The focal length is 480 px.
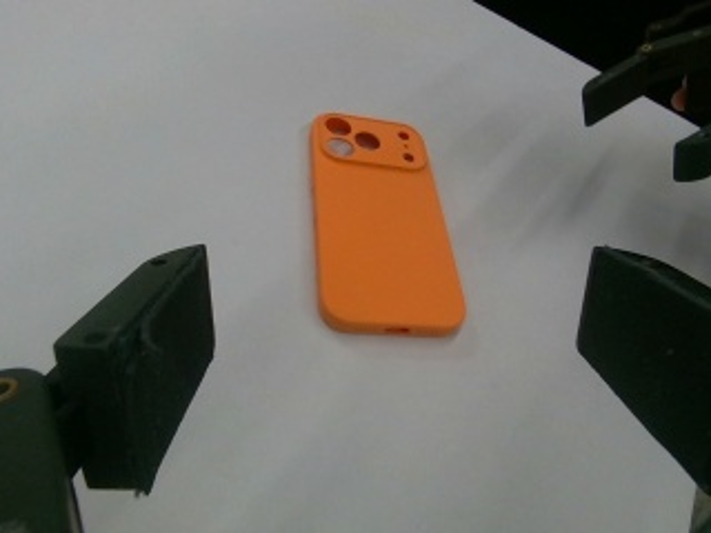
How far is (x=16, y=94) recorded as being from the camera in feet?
0.88

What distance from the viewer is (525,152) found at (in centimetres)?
35.8

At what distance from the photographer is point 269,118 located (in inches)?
12.20

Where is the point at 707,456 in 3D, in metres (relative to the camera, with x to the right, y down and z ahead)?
(0.053, 0.029, 0.073)

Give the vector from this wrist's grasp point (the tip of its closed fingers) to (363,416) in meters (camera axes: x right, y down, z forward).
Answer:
(-0.004, 0.064, 0.100)

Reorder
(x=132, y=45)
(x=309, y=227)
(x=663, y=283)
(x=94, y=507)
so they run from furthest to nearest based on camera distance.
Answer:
(x=132, y=45)
(x=309, y=227)
(x=94, y=507)
(x=663, y=283)

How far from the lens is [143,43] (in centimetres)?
32.2

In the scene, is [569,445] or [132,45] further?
[132,45]

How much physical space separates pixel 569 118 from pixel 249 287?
1.019ft

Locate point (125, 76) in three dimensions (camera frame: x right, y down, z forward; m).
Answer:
(-0.145, -0.120, 0.299)

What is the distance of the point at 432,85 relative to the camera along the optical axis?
1.243 feet

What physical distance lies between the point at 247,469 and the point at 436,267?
0.14 m

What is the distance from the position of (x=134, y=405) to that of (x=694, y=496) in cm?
26.7

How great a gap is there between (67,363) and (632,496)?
24.7 cm

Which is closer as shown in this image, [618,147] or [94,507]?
[94,507]

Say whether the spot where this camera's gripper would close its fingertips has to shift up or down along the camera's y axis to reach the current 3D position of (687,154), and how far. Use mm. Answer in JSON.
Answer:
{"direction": "up", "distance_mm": 52}

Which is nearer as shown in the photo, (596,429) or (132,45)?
(596,429)

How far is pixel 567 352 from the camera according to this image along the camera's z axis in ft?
0.86

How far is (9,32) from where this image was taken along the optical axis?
0.30m

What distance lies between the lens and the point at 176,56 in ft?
1.06

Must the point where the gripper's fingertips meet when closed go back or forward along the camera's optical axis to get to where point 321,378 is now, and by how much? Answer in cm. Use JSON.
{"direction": "forward", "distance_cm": 10.5}

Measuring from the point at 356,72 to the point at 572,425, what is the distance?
0.917 feet

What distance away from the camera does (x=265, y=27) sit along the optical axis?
0.37 meters

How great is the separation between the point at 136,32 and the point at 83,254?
0.620 feet

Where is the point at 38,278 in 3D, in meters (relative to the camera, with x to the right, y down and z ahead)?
(-0.140, 0.005, 0.209)

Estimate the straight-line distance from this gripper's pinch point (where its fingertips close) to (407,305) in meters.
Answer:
0.13

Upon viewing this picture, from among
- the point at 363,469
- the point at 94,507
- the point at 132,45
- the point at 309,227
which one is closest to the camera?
the point at 94,507
